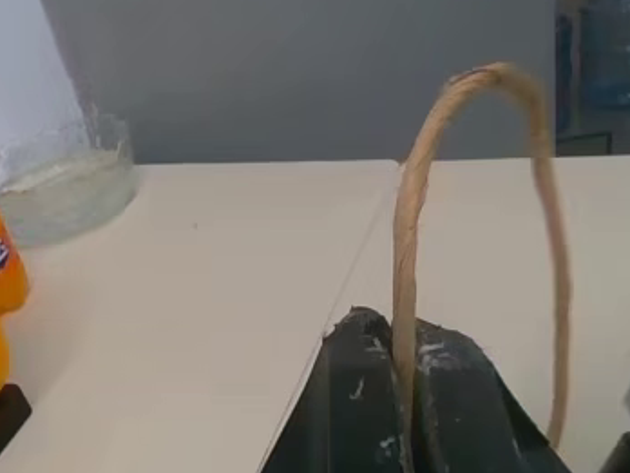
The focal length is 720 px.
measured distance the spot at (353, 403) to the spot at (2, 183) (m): 0.719
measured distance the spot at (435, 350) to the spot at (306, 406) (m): 0.015
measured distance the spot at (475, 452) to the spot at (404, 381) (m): 0.013
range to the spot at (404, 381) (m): 0.075
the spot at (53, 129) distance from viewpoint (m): 0.827
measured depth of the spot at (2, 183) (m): 0.714
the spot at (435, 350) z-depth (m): 0.076
